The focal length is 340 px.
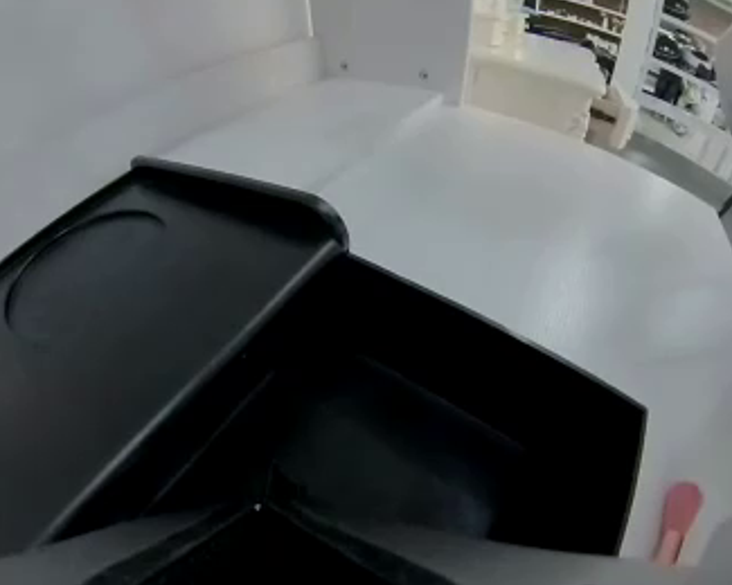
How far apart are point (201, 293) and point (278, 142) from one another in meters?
0.28

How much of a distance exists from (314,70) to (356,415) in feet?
1.79

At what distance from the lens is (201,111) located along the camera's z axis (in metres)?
0.36

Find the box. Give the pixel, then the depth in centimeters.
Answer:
(449, 433), 14.6 centimeters

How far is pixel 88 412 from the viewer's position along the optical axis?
0.07m

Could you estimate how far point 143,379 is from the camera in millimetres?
82

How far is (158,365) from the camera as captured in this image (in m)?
0.09

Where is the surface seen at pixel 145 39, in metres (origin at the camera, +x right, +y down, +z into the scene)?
(-0.206, -0.277, 0.265)

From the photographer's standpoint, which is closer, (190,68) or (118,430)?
(118,430)

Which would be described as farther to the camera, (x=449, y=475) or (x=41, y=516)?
(x=449, y=475)

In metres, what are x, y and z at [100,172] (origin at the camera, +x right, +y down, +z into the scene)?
(-0.259, -0.134, 0.269)

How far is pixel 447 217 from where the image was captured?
268mm

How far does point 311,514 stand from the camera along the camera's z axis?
8.5 cm

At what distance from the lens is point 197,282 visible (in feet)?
0.36

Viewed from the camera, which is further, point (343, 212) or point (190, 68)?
point (190, 68)

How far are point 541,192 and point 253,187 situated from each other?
0.28 m

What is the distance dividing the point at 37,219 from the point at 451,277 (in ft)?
1.19

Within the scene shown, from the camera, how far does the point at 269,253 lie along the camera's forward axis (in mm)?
122
